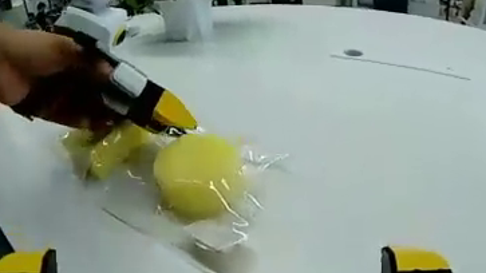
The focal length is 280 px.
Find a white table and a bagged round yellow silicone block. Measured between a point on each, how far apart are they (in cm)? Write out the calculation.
White table: pixel (431, 161), depth ≈ 24.0 cm
Bagged round yellow silicone block: pixel (196, 175), depth ≈ 22.7 cm
Difference across the image ≈ 24.7 cm
Depth difference = 24.0 - 22.7 = 1.3 cm
Straight-line distance = sqrt(difference across the image^2 + depth difference^2) = sqrt(24.7^2 + 1.3^2) = 24.7 cm
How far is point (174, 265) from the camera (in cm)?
19.8
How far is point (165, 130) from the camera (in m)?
0.293
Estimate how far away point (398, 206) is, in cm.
20.5
